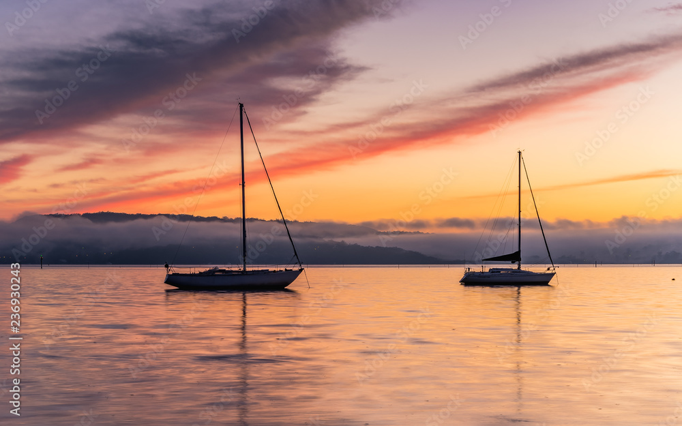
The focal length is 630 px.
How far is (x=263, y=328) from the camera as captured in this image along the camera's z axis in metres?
40.3

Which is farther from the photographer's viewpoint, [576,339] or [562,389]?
[576,339]

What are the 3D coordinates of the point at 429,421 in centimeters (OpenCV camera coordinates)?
(230, 543, 1630)

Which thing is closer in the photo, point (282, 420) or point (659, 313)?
point (282, 420)

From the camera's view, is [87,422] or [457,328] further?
[457,328]

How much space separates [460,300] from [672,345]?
38660 mm

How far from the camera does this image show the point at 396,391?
20234mm

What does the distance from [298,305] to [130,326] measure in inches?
896

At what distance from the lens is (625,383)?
70.8 ft

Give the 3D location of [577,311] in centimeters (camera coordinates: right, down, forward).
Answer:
(2058, 855, 5453)

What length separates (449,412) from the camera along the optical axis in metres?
17.3

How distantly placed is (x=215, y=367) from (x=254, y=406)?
23.8 feet

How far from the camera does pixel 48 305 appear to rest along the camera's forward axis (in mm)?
61062

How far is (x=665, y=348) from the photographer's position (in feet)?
100

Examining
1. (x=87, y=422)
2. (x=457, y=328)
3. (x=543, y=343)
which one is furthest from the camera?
(x=457, y=328)

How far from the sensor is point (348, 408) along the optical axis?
17766mm

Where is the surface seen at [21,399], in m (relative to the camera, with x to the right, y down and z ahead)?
(-9.64, 5.62, 18.89)

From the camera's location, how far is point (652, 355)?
28312 mm

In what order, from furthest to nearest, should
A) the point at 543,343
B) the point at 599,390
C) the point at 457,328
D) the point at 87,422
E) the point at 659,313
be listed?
the point at 659,313, the point at 457,328, the point at 543,343, the point at 599,390, the point at 87,422

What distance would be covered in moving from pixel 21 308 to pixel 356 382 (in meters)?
46.4

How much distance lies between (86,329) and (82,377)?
1845 centimetres

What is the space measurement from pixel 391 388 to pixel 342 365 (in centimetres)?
490

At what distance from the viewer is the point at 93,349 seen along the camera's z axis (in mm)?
30391
